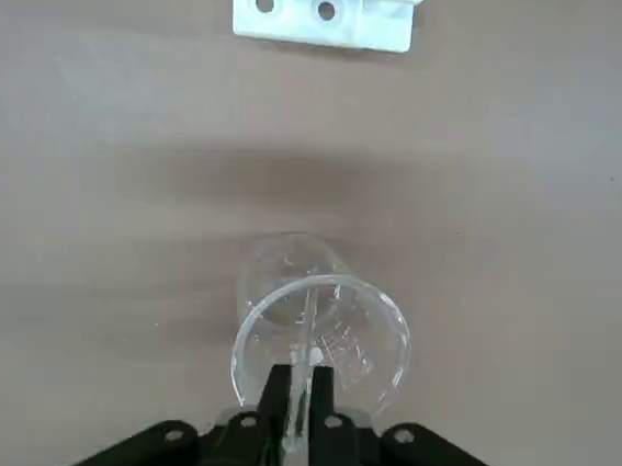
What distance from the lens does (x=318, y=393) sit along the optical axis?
0.125 meters

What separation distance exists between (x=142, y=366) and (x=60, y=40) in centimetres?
19.2

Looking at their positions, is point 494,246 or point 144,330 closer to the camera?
point 144,330

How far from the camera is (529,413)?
335 mm

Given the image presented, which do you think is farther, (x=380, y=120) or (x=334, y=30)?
(x=380, y=120)

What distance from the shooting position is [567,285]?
31.4 centimetres

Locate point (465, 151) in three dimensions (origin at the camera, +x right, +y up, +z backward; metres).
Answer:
(0.101, 0.053, -0.276)

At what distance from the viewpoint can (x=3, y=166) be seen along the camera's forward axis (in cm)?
23.4

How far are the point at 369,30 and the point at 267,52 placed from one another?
0.193 feet

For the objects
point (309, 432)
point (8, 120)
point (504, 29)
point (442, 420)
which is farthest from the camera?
point (442, 420)

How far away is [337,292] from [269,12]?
0.572 ft

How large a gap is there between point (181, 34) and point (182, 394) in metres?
0.219

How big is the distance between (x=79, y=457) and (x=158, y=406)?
62mm

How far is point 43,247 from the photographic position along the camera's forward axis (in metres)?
0.246

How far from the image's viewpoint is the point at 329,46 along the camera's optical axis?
24.9 centimetres

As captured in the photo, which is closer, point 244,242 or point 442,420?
point 244,242

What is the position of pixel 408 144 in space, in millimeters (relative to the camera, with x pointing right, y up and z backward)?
(62, 56, -269)

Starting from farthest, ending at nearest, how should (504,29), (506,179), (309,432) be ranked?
(506,179) > (504,29) > (309,432)

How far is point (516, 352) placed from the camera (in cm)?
31.9

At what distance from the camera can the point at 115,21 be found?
9.00 inches

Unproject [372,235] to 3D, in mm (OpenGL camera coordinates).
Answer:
(40, -2, -278)

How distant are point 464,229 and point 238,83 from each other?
173 mm

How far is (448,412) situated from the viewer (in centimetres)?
32.1
